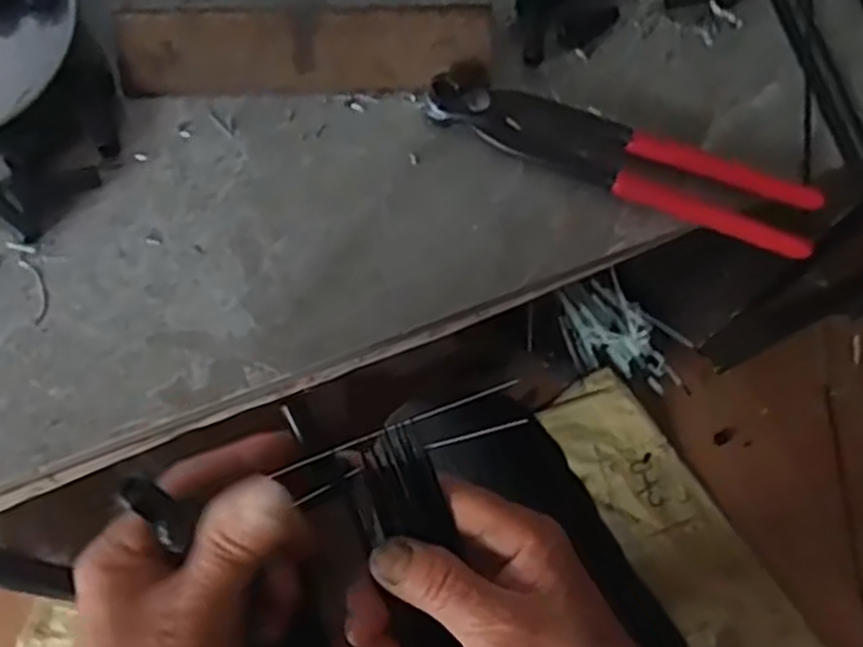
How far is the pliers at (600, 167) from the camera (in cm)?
38.7
